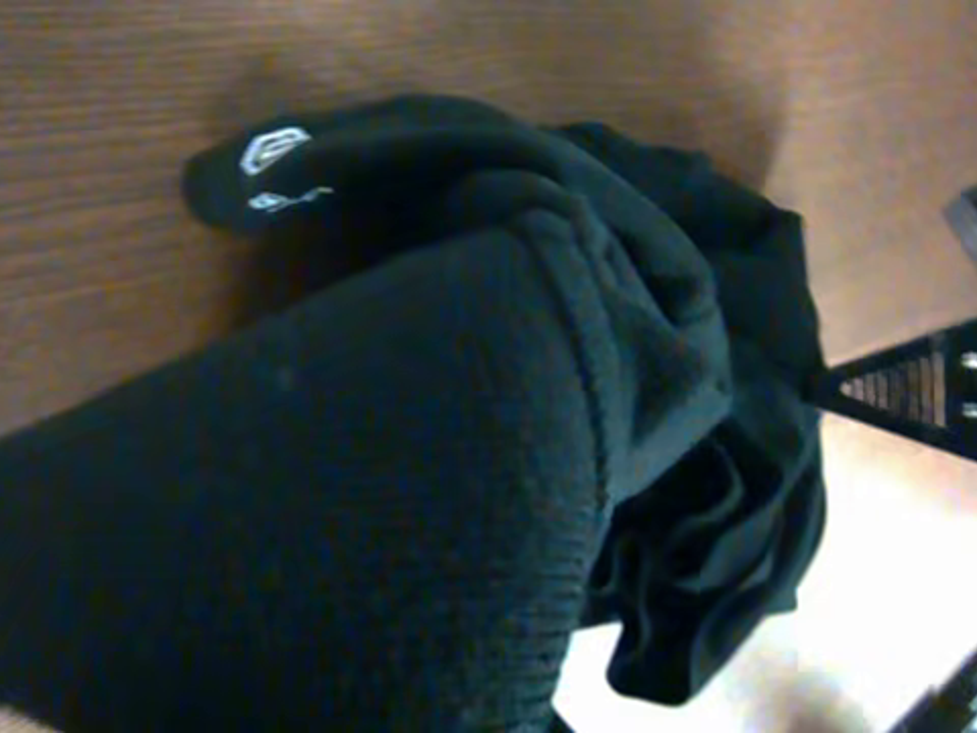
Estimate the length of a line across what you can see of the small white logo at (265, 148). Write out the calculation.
Real size ≈ 2.1 cm
Edges: (241, 165), (298, 128)
Size in the image = √((298 - 241)² + (165 - 128)²) = 68 px
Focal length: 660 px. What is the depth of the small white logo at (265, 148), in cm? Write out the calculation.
Distance = focal length × real size / size in the image = 660 × 2.1 / 68 = 20.4 cm
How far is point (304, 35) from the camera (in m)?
0.217
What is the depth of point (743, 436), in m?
0.288
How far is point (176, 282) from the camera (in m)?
0.207
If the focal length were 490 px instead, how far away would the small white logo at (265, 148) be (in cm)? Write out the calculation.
Distance = focal length × real size / size in the image = 490 × 2.1 / 68 = 15.1 cm
